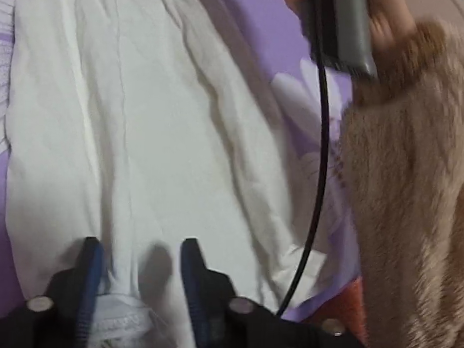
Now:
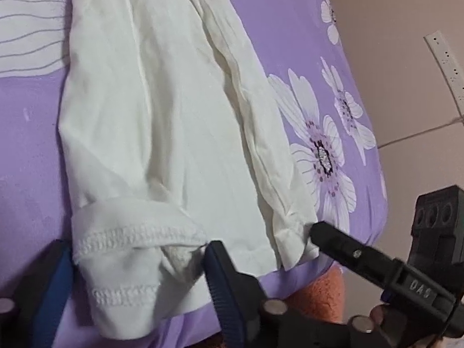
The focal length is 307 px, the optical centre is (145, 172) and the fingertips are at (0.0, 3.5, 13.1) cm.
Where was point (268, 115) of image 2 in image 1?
[262, 139]
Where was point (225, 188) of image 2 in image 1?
[210, 241]
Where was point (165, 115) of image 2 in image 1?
[109, 192]
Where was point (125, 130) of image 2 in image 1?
[71, 217]
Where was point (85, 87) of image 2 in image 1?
[22, 177]
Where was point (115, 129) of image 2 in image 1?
[58, 220]
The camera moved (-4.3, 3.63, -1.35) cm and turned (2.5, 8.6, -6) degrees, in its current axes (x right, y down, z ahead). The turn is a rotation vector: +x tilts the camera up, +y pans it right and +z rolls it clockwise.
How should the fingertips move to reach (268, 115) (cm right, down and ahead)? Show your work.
Same point in image 1: (262, 139)
Lens distortion: significant, but it mostly cancels in the depth
Corrected for the turn = (262, 139) rotated by (-2.5, -8.6, 6) degrees = (213, 163)
Shift in x = 213 - 268 = -55 px
Pixels from centre = 213 - 145 = 68 px
Depth = (focal length * move right - pixels from centre * move ahead) / shift = (307 * (-4.3) - 68 * (-1.35)) / (-55) = (-1320.1 - (-91.8)) / (-55) = -1228.3 / (-55) = 22.3 cm
Right of the camera: about 9.6 cm
Down from the camera: about -4.5 cm
Offset = (right, down, depth) - fingertips = (9.6, -4.5, 22.3) - (0.0, 3.5, 13.1) = (9.6, -8.0, 9.2) cm
Between the fingers? no
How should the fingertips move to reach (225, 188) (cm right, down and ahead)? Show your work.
Same point in image 1: (210, 241)
Lens distortion: small
Corrected for the turn = (210, 241) rotated by (-2.5, -8.6, 6) degrees = (155, 258)
Shift in x = 155 - 225 = -70 px
Pixels from centre = 155 - 145 = 10 px
Depth = (focal length * move right - pixels from centre * move ahead) / shift = (307 * (-4.3) - 10 * (-1.35)) / (-70) = (-1320.1 - (-13.5)) / (-70) = -1306.6 / (-70) = 18.7 cm
Right of the camera = (x - centre x) * depth / focal length = (225 - 145) * 18.7 / 307 = 4.9 cm
Down from the camera = (y - centre y) * depth / focal length = (188 - 172) * 18.7 / 307 = 1.0 cm
Offset = (right, down, depth) - fingertips = (4.9, 1.0, 18.7) - (0.0, 3.5, 13.1) = (4.9, -2.5, 5.6) cm
Between the fingers? no
